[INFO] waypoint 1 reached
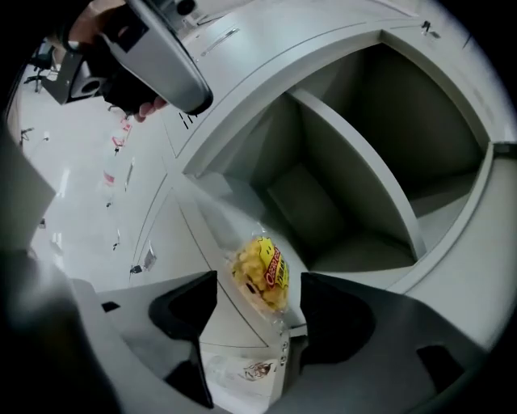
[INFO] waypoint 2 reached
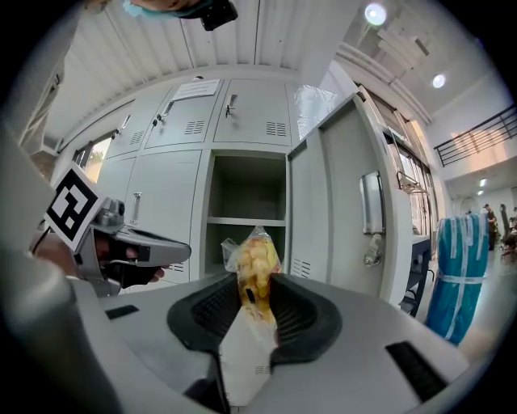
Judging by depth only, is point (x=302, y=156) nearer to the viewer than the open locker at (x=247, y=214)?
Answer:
yes
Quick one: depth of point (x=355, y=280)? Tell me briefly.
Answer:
Measured from the camera, point (x=355, y=280) is 144 mm away.
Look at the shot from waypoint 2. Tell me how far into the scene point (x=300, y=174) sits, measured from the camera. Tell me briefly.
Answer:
The z-distance from the camera to point (x=300, y=174) is 310 mm.
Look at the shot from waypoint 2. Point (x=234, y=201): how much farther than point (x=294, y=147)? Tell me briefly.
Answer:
Taking point (x=294, y=147) as the reference, point (x=234, y=201) is farther away by 409 mm.
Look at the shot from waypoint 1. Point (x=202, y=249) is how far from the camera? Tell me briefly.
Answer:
The camera sees point (x=202, y=249) at a depth of 137 mm.
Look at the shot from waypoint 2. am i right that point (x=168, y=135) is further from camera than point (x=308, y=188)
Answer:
yes
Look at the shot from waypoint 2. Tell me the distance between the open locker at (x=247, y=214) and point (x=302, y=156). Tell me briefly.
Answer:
The open locker at (x=247, y=214) and point (x=302, y=156) sit about 491 mm from each other.
